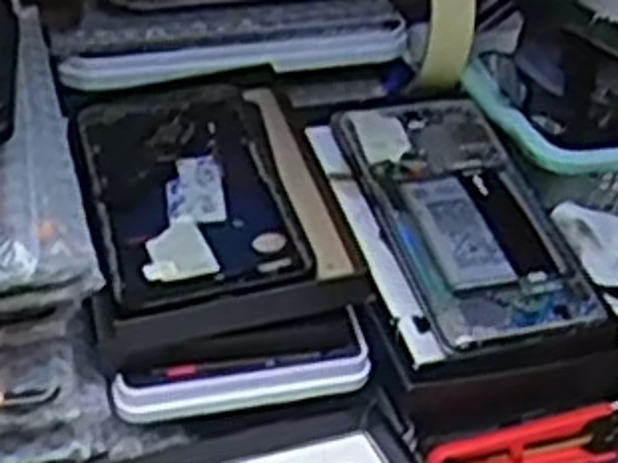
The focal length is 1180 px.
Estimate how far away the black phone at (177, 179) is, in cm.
50.2
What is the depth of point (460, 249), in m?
0.538
